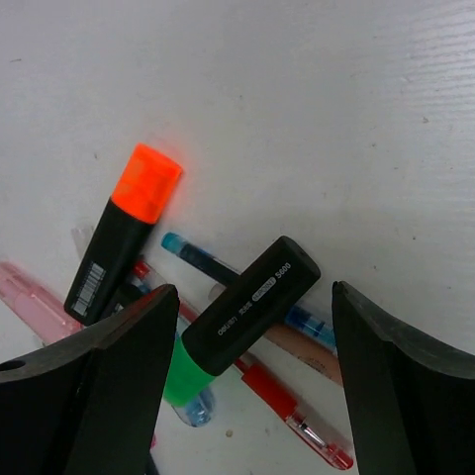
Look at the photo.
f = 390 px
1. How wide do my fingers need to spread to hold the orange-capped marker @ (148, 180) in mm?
26 mm
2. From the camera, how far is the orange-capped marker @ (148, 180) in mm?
191 mm
